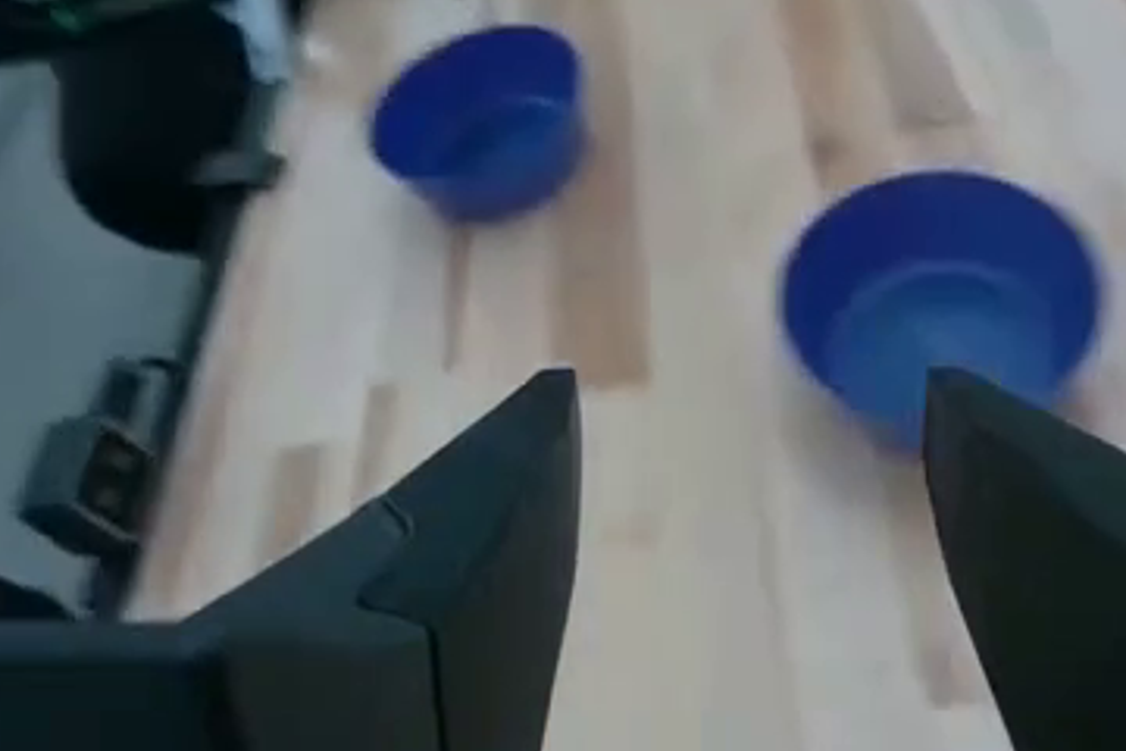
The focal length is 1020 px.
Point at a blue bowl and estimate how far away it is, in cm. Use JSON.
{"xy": [939, 273], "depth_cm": 42.5}
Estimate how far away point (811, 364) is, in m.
0.394
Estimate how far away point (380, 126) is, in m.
0.538
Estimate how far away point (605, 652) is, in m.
0.358
